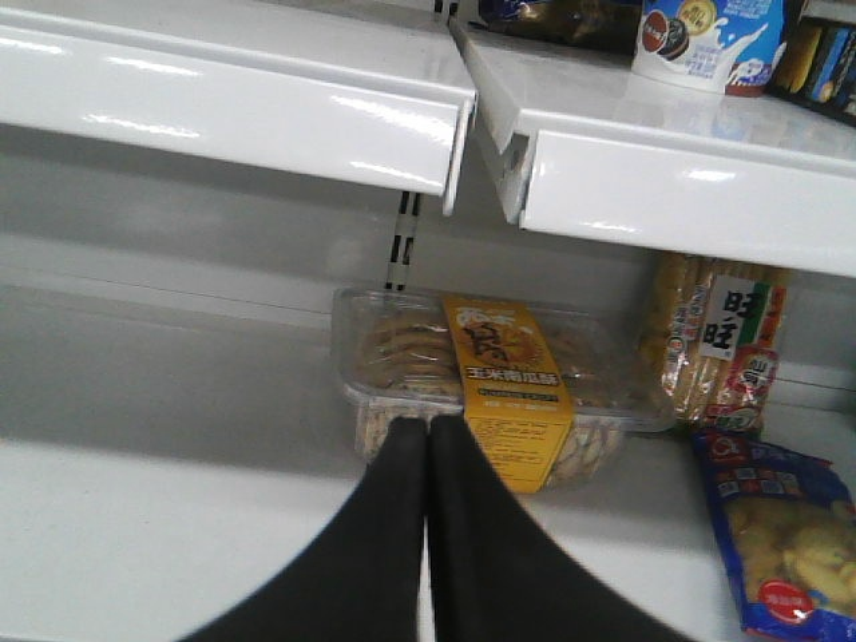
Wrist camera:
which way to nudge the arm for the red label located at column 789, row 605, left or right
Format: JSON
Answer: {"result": "right"}
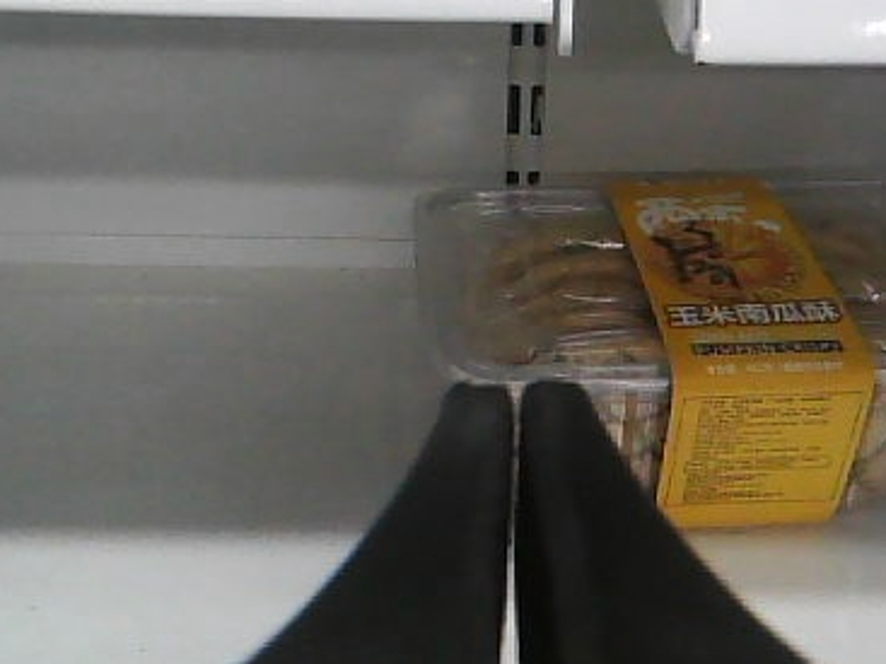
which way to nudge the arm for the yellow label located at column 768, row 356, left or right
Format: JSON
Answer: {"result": "right"}
